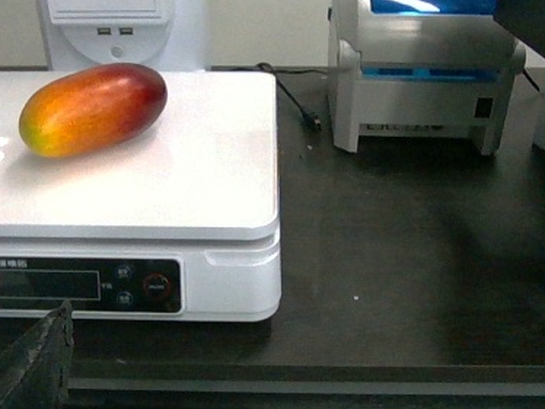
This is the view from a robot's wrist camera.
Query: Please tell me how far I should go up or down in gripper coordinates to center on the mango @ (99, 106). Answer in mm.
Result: Down by 86 mm.
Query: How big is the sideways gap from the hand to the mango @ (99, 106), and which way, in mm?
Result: Left by 120 mm.
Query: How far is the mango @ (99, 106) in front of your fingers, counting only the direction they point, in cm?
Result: 31.1 cm.
